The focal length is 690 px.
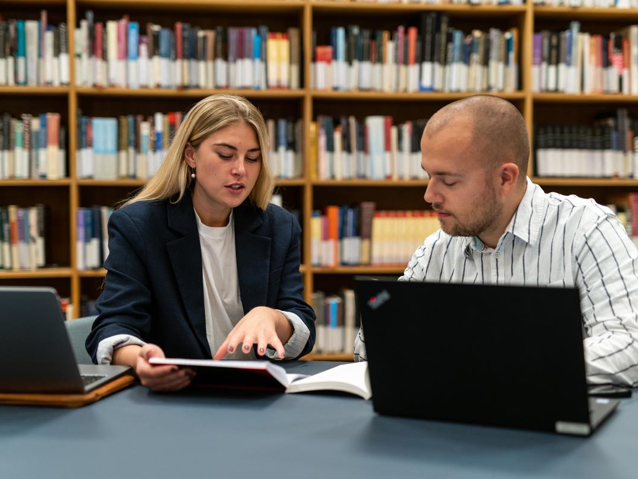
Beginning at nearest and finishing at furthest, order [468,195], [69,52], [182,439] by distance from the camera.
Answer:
[182,439]
[468,195]
[69,52]

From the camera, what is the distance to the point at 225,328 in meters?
1.90

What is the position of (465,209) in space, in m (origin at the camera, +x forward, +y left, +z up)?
(1.51, -0.32, 0.07)

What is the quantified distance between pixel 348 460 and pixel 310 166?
2.44 metres

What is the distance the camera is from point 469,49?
3350 mm

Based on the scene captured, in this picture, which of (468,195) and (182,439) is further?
(468,195)

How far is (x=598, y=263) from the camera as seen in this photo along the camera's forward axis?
4.81 ft

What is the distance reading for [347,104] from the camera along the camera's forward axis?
3.62 m

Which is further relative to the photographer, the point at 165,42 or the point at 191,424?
the point at 165,42

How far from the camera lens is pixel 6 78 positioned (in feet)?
10.3

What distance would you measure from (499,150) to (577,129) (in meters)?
2.09

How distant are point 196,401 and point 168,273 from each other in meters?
0.63

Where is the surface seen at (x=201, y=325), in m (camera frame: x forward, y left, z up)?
(1.80, 0.31, -0.22)

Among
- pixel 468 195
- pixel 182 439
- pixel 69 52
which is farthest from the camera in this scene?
pixel 69 52

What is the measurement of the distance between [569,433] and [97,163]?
2.70 metres

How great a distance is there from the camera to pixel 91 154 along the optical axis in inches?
126

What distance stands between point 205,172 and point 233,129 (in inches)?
5.6

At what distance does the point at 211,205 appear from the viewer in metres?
1.93

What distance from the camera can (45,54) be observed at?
3160 millimetres

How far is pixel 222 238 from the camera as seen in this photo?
6.33 ft

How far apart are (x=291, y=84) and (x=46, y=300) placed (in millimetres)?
2363

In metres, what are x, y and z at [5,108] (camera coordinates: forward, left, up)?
(3.41, 1.54, 0.64)

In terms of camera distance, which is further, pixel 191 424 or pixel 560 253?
pixel 560 253
